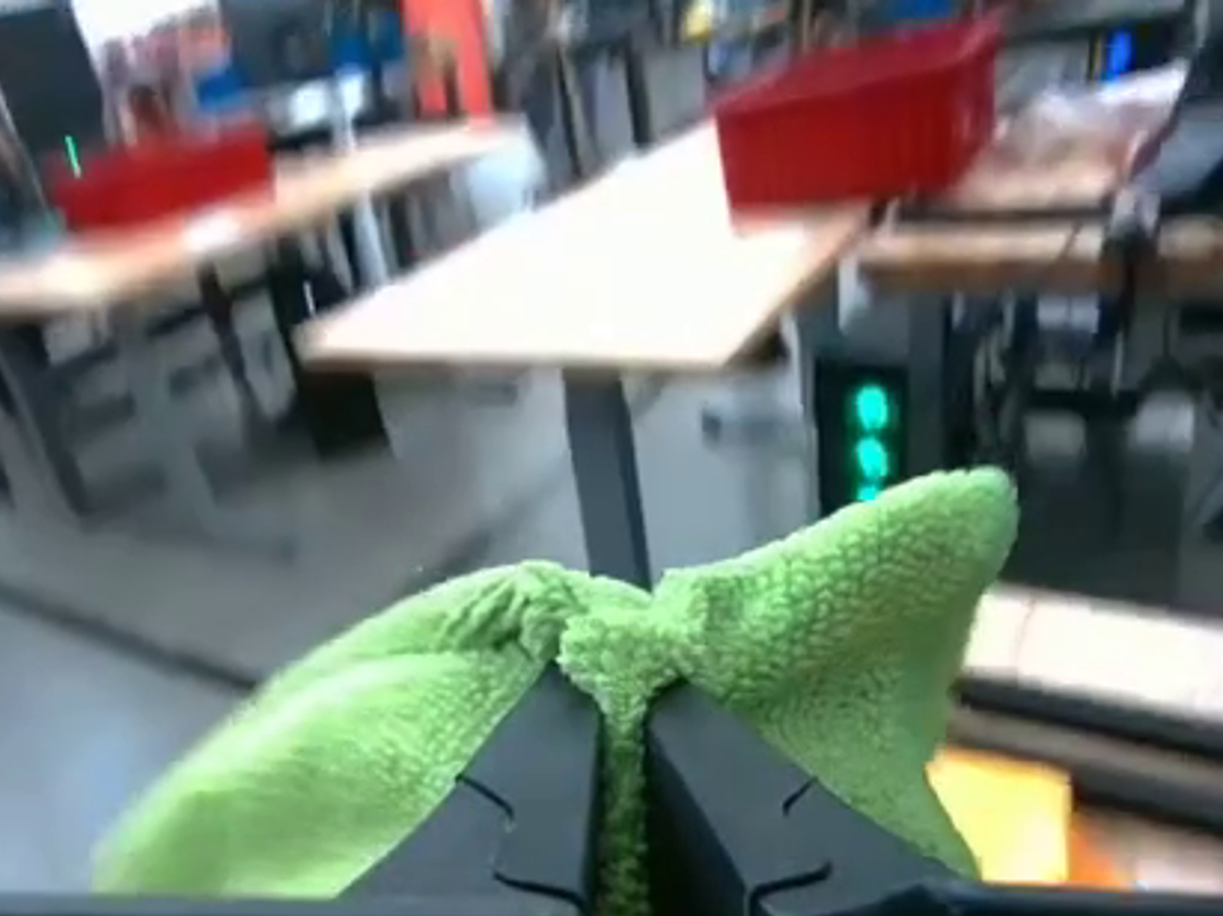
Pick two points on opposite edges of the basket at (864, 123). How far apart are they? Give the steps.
Physical size: about 49.3 cm
Edges: (718, 139), (992, 100)
Size in pixels = sqrt((992 - 718)^2 + (139 - 100)^2) = 277 px
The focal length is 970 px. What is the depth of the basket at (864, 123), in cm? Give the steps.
Distance = focal length * physical size / size in pixels = 970 * 49.3 / 277 = 172.6 cm
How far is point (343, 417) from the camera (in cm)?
339.5
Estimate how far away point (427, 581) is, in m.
2.614
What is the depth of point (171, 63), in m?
3.850
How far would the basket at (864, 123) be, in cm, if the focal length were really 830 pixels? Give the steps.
Distance = focal length * physical size / size in pixels = 830 * 49.3 / 277 = 147.7 cm
